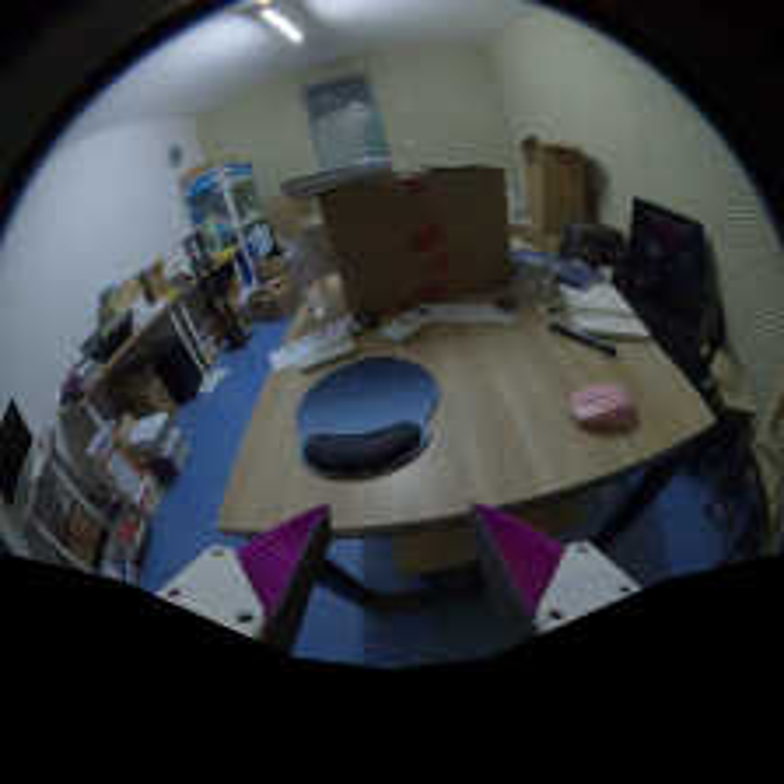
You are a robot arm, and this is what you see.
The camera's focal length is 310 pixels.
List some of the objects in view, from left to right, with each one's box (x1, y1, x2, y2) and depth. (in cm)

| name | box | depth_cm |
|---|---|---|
| cardboard box | [112, 360, 178, 420] | 154.6 |
| cardboard box | [136, 259, 172, 304] | 181.9 |
| cardboard box | [248, 256, 301, 322] | 259.6 |
| white paper sheet | [270, 315, 354, 371] | 65.6 |
| blue mouse pad | [298, 357, 438, 480] | 45.0 |
| white remote control | [298, 340, 357, 374] | 59.7 |
| cardboard box | [318, 168, 511, 315] | 59.9 |
| white remote control | [382, 304, 438, 343] | 61.3 |
| white paper sheet | [427, 304, 518, 322] | 65.3 |
| cardboard box | [511, 224, 560, 256] | 189.7 |
| cardboard box | [522, 136, 584, 238] | 149.0 |
| open notebook | [556, 284, 651, 340] | 53.3 |
| pink computer mouse | [570, 385, 637, 430] | 32.6 |

